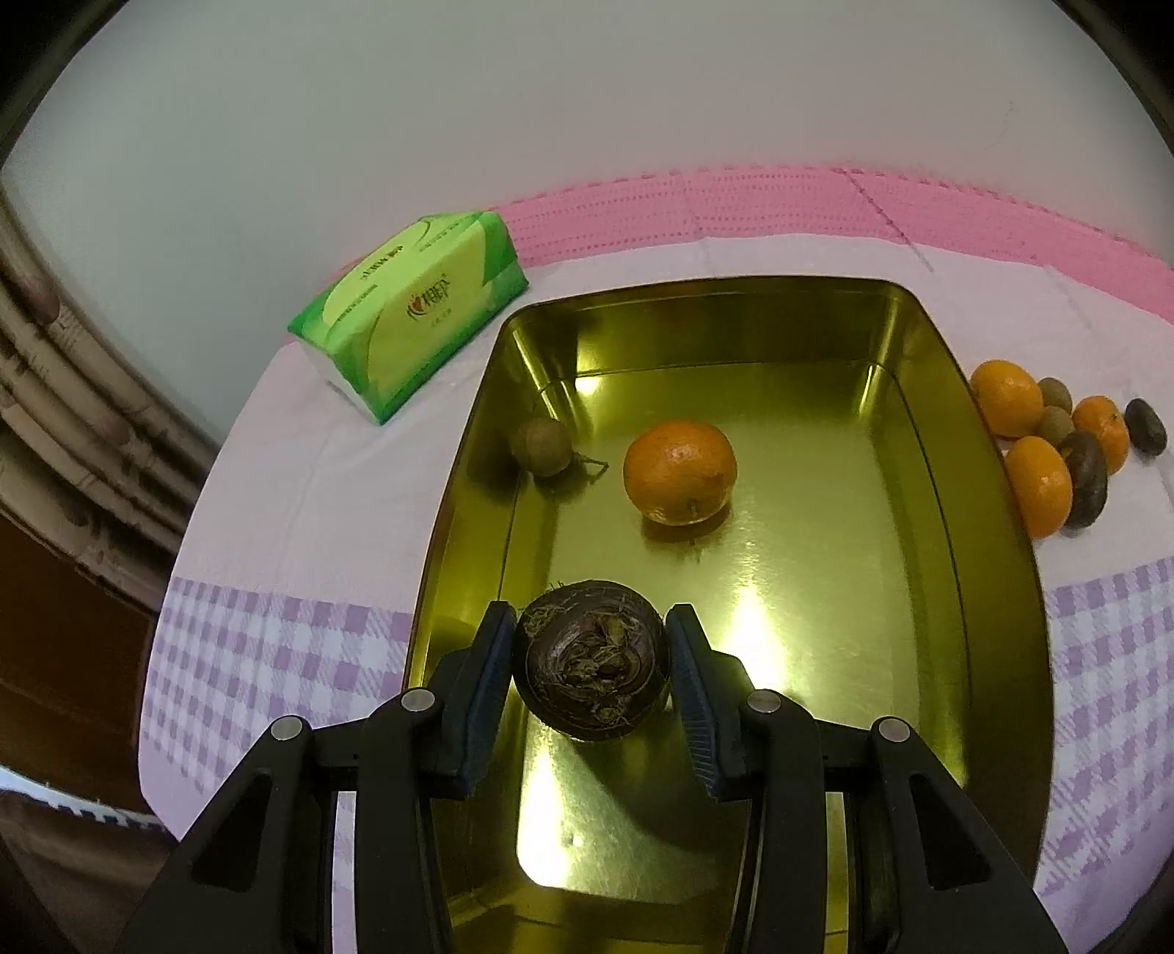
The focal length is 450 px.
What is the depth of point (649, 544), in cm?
16.4
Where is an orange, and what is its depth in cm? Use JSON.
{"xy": [679, 468], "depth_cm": 13.8}
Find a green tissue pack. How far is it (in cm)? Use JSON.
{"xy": [401, 312], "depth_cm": 21.6}
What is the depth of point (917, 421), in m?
0.150
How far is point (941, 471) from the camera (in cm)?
13.4
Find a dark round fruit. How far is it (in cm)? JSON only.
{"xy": [588, 643], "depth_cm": 9.7}
